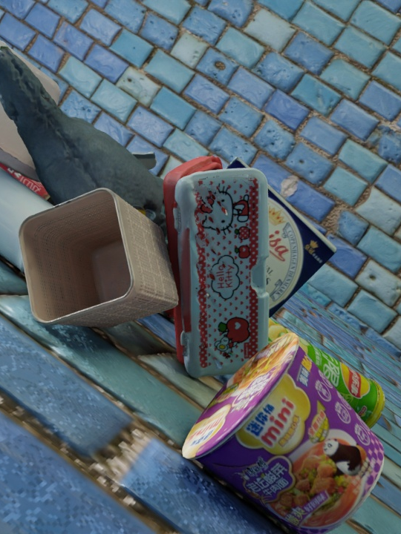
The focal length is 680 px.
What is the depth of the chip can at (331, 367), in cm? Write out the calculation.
Edge pixels: (269, 319), (381, 414)
Real size across the view ≈ 17.5 cm
Size in pixels = √((381 − 269)² + (414 − 319)²) = 147 px
Distance from the camera = focal length × real size ÷ size in pixels = 680 × 17.5 ÷ 147 = 81.0 cm
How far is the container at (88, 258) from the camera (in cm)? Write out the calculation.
Edge pixels: (21, 258), (169, 258)
Real size across the view ≈ 12.2 cm
Size in pixels = 169 − 21 = 148 px
Distance from the camera = focal length × real size ÷ size in pixels = 680 × 12.2 ÷ 148 = 56.1 cm
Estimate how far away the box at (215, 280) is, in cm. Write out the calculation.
Edge pixels: (214, 156), (219, 375)
Real size across the view ≈ 19.9 cm
Size in pixels = √((219 − 214)² + (375 − 156)²) = 219 px
Distance from the camera = focal length × real size ÷ size in pixels = 680 × 19.9 ÷ 219 = 61.8 cm
